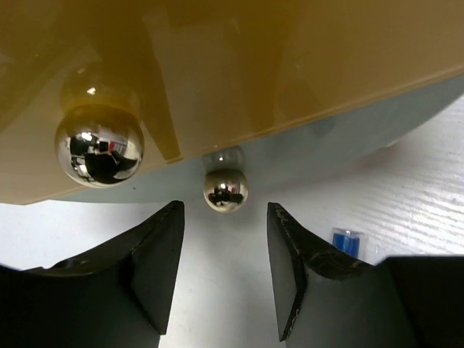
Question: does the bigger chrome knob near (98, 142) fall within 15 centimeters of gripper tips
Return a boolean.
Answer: true

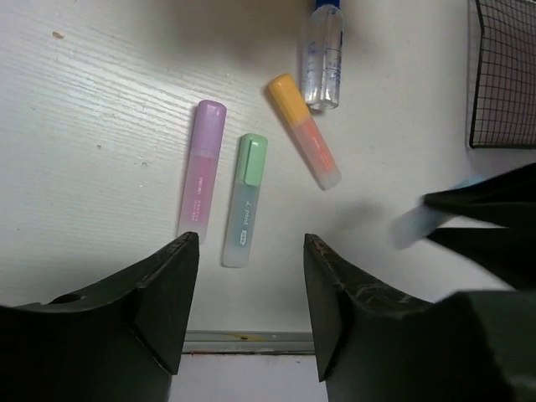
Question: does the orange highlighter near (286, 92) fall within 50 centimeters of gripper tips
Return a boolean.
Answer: true

